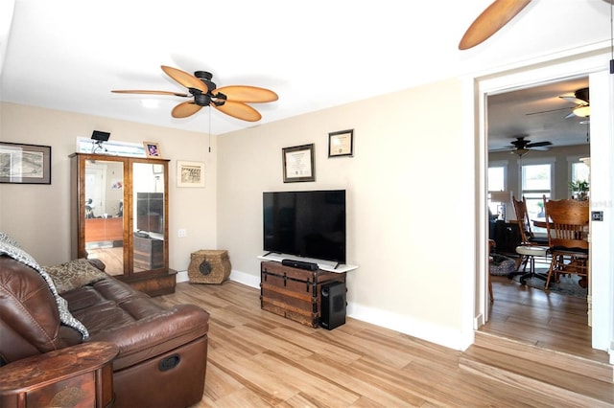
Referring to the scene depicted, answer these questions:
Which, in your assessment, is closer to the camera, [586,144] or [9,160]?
[9,160]

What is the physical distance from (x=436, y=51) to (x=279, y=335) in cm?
277

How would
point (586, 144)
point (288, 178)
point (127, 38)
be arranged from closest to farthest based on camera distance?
point (127, 38) < point (288, 178) < point (586, 144)

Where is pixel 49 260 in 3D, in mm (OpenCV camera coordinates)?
(-3082, 683, 3887)

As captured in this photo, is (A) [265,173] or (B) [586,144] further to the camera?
(B) [586,144]

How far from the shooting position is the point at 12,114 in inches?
143

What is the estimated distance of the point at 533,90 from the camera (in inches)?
144

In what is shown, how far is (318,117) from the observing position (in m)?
3.90

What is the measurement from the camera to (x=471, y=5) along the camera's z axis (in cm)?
184

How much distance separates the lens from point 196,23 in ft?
6.66

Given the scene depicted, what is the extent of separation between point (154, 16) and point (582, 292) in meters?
5.02

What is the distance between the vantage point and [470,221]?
2730 millimetres

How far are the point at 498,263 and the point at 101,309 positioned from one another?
16.4ft

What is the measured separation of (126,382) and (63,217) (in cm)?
322

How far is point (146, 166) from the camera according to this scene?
4297mm

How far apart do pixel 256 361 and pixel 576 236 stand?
3.81 m

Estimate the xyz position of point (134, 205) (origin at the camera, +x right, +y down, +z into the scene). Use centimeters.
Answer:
(-222, 2, 418)

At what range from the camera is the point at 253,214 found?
477cm

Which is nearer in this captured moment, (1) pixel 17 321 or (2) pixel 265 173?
(1) pixel 17 321

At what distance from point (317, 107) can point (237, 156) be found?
5.68 ft

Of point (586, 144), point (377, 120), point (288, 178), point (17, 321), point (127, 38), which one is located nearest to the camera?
point (17, 321)

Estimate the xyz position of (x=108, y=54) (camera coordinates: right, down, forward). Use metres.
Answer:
(-1.49, -1.13, 2.45)

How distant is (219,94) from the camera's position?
259 cm
